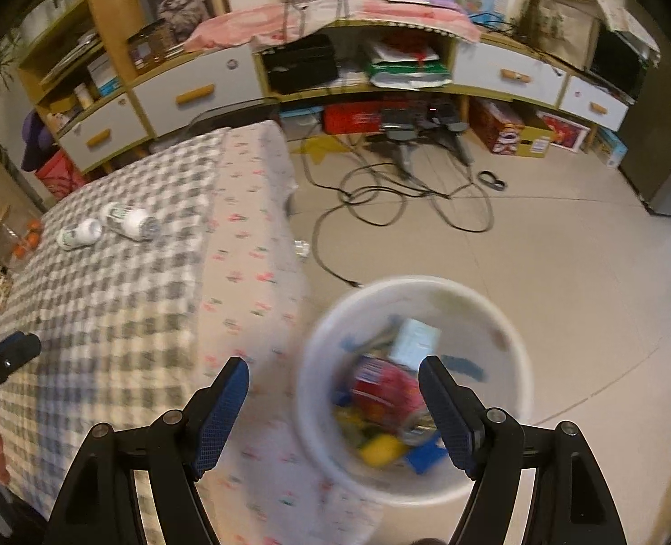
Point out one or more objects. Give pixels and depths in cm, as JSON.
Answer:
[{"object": "white bin", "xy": [504, 333], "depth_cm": 19.3}]

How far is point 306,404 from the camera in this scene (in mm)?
188

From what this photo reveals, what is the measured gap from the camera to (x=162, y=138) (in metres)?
0.689

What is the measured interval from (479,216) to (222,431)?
732mm

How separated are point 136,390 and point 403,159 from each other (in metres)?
0.749

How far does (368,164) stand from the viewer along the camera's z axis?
765mm

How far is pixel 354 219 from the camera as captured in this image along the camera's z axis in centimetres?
66.3

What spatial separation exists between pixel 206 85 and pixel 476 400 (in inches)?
33.00

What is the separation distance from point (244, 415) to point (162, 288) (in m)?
0.148

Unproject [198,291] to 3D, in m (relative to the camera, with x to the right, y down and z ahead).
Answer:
(-0.127, 0.016, 0.235)

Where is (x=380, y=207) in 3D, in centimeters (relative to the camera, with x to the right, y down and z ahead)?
(11.1, -16.2, 67.6)

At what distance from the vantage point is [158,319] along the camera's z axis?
218mm

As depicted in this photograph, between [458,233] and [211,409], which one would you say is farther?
[458,233]

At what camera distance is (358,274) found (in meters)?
0.588

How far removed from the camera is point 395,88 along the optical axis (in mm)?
638

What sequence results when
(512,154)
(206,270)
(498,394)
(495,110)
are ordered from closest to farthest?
(498,394) < (206,270) < (495,110) < (512,154)

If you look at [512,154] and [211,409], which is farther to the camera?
[512,154]

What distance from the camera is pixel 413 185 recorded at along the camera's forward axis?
2.333 feet
